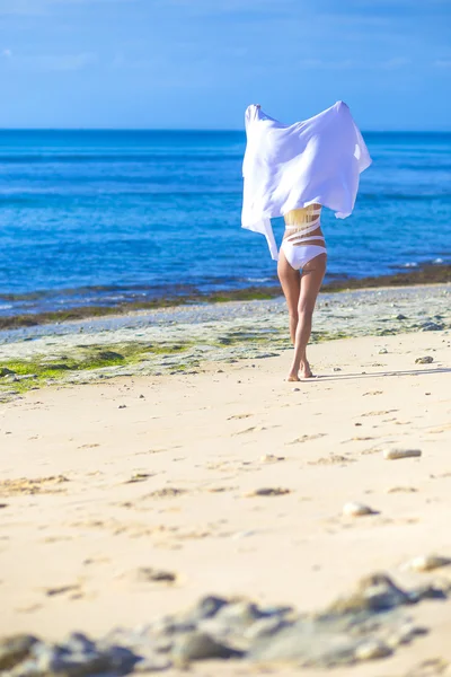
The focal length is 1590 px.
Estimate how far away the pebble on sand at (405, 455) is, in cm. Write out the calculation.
Opposite edges: (384, 455), (421, 452)
True size: about 20.6 cm
Size in pixels = sqrt((421 - 384)^2 + (455 - 452)^2) = 37 px
Distance from the camera = focal length * true size / size in pixels = 1590 * 20.6 / 37 = 885.2 cm
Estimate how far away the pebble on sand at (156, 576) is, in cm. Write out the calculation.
Opposite edges: (137, 572), (176, 579)
True size: about 15.1 cm
Size in pixels = sqrt((176 - 137)^2 + (579 - 572)^2) = 40 px
Distance from the camera = focal length * true size / size in pixels = 1590 * 15.1 / 40 = 600.2 cm
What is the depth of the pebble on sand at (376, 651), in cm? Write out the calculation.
Opposite edges: (354, 655), (392, 649)
True size: about 11.4 cm
Size in pixels = sqrt((392 - 354)^2 + (655 - 649)^2) = 38 px
Distance from the camera = focal length * true size / size in pixels = 1590 * 11.4 / 38 = 477.0 cm
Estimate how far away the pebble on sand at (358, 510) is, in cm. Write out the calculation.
Opposite edges: (342, 511), (378, 511)
True size: about 15.9 cm
Size in pixels = 378 - 342 = 36 px
Distance from the camera = focal length * true size / size in pixels = 1590 * 15.9 / 36 = 702.2 cm
